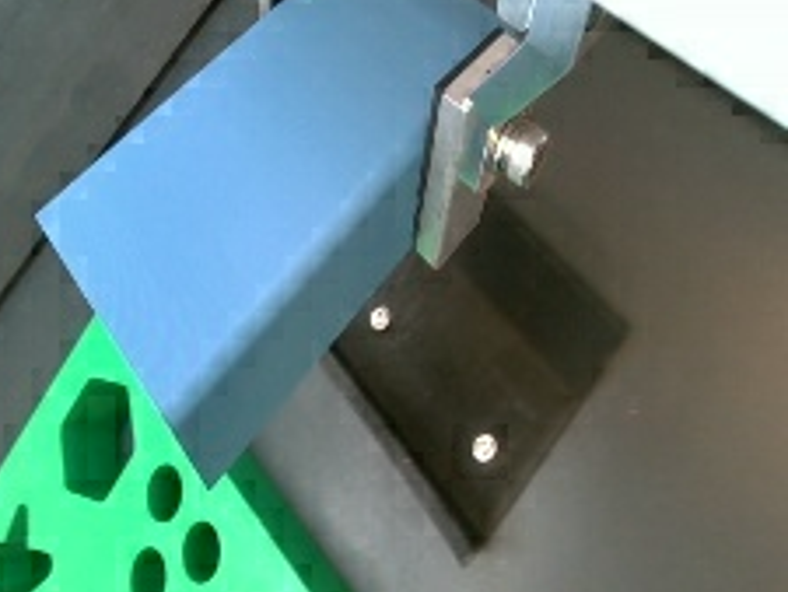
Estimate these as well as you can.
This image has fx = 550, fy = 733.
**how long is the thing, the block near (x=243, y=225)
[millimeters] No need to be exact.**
110 mm.

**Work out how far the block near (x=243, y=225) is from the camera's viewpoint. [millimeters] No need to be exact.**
It's roughly 117 mm from the lens.

